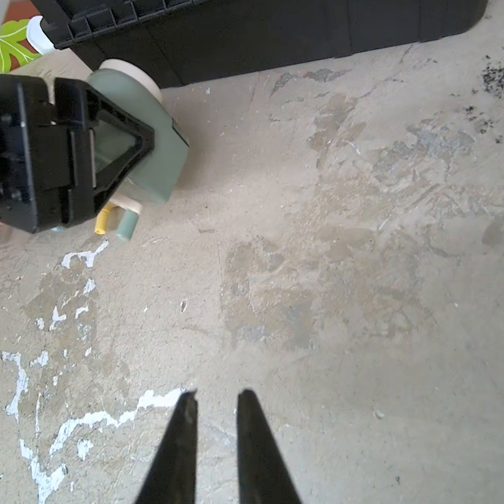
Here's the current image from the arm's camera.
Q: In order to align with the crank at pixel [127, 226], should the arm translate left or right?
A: left
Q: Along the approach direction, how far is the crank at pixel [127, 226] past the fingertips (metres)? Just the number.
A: 0.185
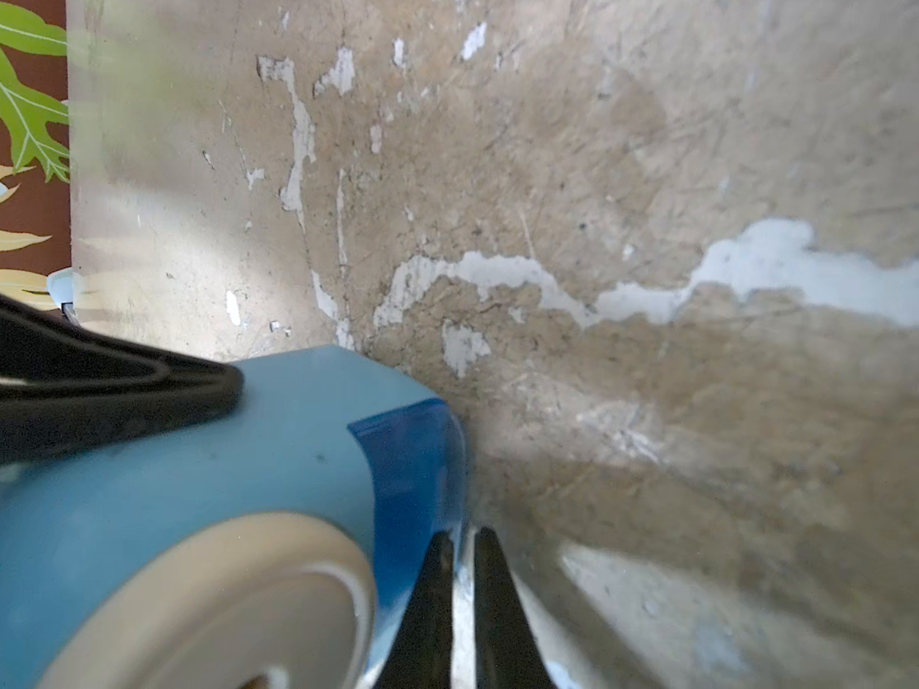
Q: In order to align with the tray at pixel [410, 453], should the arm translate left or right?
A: left
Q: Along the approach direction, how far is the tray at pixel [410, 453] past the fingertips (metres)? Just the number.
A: 0.007
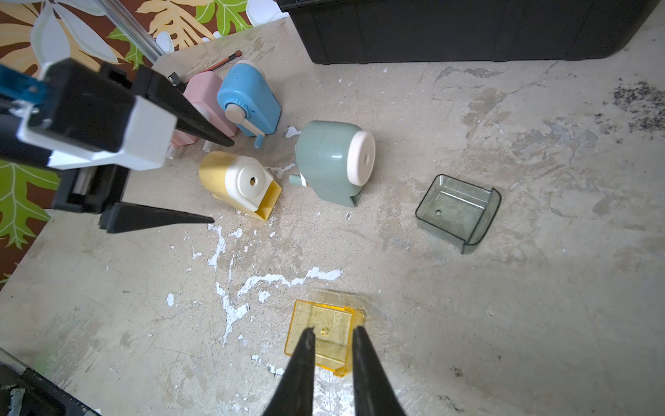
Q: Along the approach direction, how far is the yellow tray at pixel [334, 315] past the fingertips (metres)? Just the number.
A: 0.100
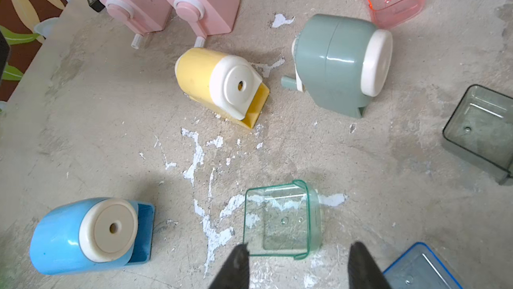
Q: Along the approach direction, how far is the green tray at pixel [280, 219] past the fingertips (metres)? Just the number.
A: 0.116
